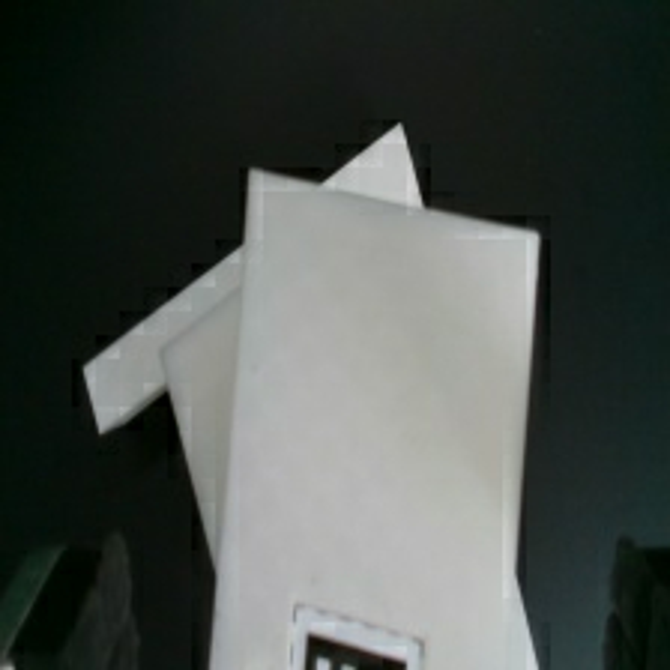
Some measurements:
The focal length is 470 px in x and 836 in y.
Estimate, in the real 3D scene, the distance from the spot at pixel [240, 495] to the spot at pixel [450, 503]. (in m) 0.039 m
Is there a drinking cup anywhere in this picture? No, there isn't a cup in view.
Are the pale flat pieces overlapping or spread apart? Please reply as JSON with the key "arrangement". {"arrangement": "overlapping"}
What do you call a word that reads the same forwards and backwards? It is called a palindrome.
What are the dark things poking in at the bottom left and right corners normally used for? They look like the fingers of a gripper, which are used for grasping and holding objects.
